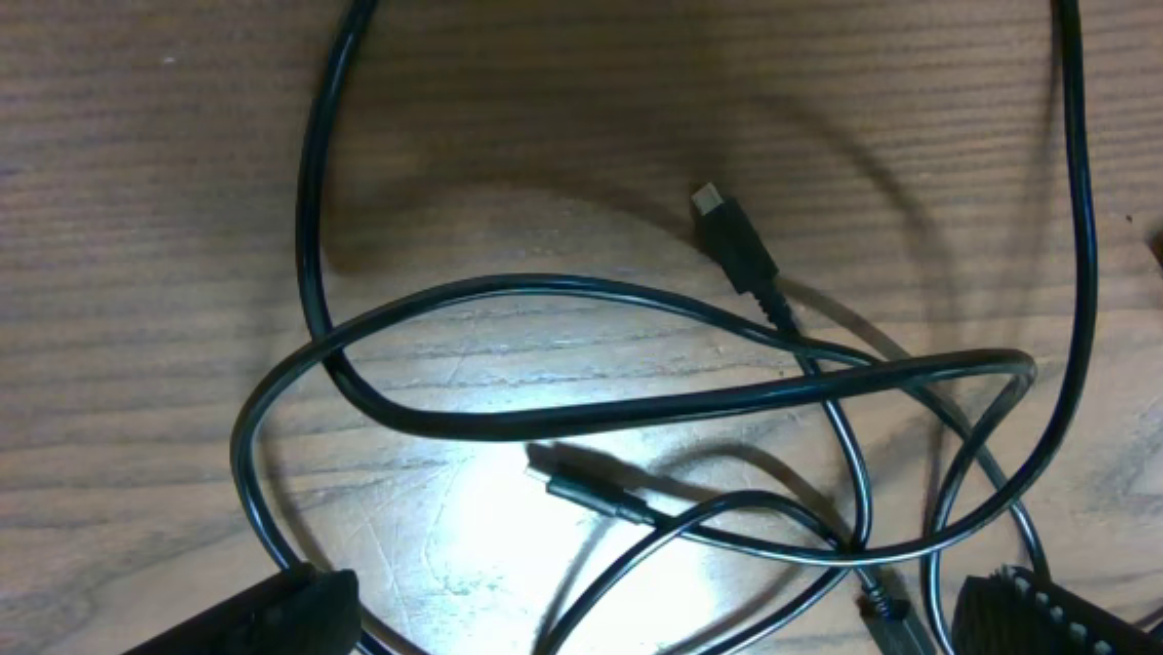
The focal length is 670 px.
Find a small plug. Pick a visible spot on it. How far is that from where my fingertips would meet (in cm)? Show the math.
Where the fingertips would meet: pixel (654, 606), depth: about 9.5 cm
Small plug: pixel (891, 619), depth: about 19.3 cm
Ahead = object depth - fingertip depth = 19.3 - 9.5 = 9.8 cm
Right of the fingertips: about 6.8 cm
Down from the fingertips: about 3.9 cm
Total distance = sqrt(ahead^2 + right^2 + down^2) = sqrt(9.8^2 + 6.8^2 + 3.9^2) = 12.5 cm
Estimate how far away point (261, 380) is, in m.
0.152
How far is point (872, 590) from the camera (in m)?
0.193
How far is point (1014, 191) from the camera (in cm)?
17.5
